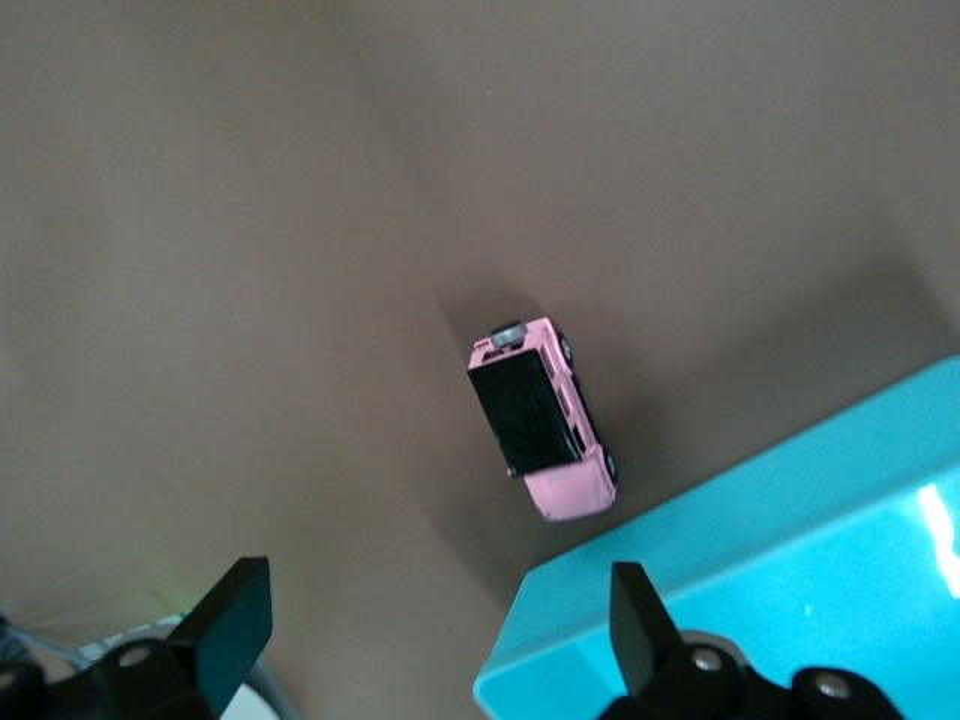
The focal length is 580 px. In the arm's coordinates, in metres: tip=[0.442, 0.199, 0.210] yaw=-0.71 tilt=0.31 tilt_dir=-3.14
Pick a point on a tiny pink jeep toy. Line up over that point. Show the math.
Tiny pink jeep toy: pixel (521, 366)
Spot straight below the gripper: (532, 378)
Offset right in the picture ≈ -0.007 m
Offset up in the picture ≈ 0.006 m
Picture right, in the arm's axes = (cos(yaw), sin(yaw)) = (cos(-0.71), sin(-0.71)) = (0.758, -0.652)
Picture up, in the arm's axes = (-sin(yaw), cos(yaw)) = (0.652, 0.758)
Move = offset right * picture right + offset up * picture up = -0.007 * (0.758, -0.652) + 0.006 * (0.652, 0.758) = (-0.001, 0.009) m
Target = tip + move = (0.442, 0.199) + (-0.001, 0.009) = (0.441, 0.208) m
Distance to move = sqrt((-0.001)^2 + 0.009^2) = 0.009 m
Already lined up (within 0.02 m)? 0.009 < 0.02, so yes
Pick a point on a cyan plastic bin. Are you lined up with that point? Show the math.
Cyan plastic bin: pixel (855, 578)
Spot straight below the gripper: (532, 378)
Offset right in the picture ≈ 0.195 m
Offset up in the picture ≈ -0.130 m
Picture right, in the arm's axes = (cos(yaw), sin(yaw)) = (cos(-0.71), sin(-0.71)) = (0.758, -0.652)
Picture up, in the arm's axes = (-sin(yaw), cos(yaw)) = (0.652, 0.758)
Move = offset right * picture right + offset up * picture up = 0.195 * (0.758, -0.652) + (-0.130) * (0.652, 0.758) = (0.063, -0.226) m
Target = tip + move = (0.442, 0.199) + (0.063, -0.226) = (0.505, -0.027) m
Distance to move = sqrt(0.063^2 + (-0.226)^2) = 0.235 m
Lined up (within 0.02 m)? 0.235 >= 0.02, so no
